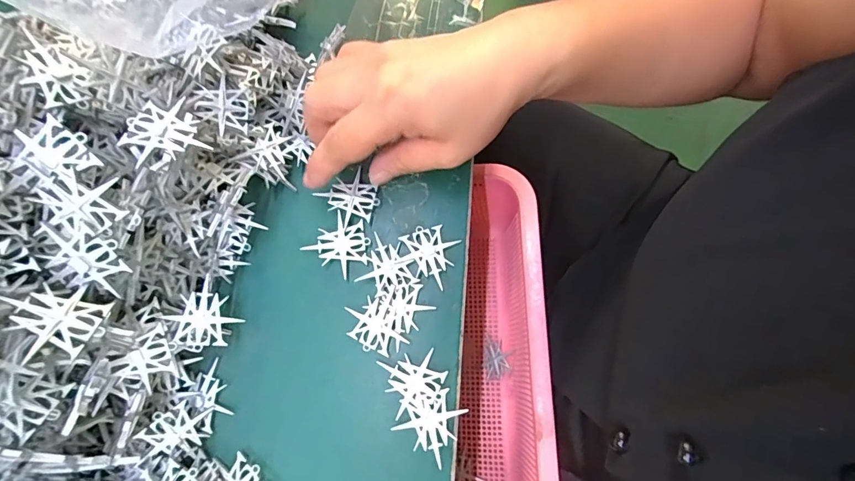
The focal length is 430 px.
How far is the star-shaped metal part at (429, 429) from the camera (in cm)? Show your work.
Opposite edges: (446, 389), (439, 469)
Physical size: about 4.5 cm
Size in pixels = sqrt((446 - 439)^2 + (469 - 389)^2) = 80 px
Depth = focal length * physical size / size in pixels = 430 * 4.5 / 80 = 24.2 cm
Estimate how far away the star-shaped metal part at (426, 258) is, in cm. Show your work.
Opposite edges: (398, 237), (442, 291)
Physical size: about 4.3 cm
Size in pixels = sqrt((442 - 398)^2 + (291 - 237)^2) = 70 px
Depth = focal length * physical size / size in pixels = 430 * 4.3 / 70 = 26.4 cm
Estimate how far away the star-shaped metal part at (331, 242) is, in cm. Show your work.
Opposite edges: (362, 221), (321, 265)
Physical size: about 3.7 cm
Size in pixels = sqrt((362 - 321)^2 + (265 - 221)^2) = 60 px
Depth = focal length * physical size / size in pixels = 430 * 3.7 / 60 = 26.5 cm
